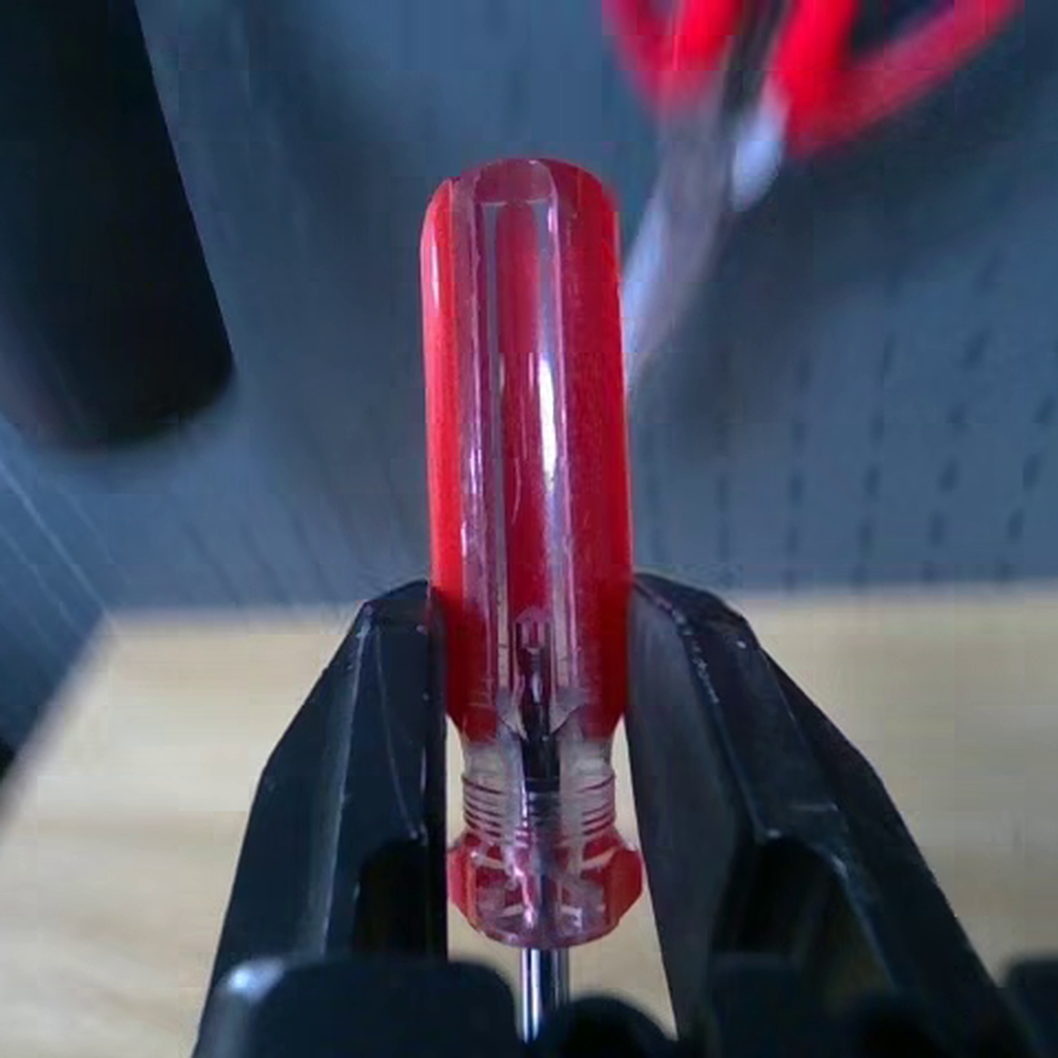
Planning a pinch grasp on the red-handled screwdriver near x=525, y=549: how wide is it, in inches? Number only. 0.9
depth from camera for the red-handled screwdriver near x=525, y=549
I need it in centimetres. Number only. 9.9
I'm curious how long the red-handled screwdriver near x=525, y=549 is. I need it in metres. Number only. 0.092
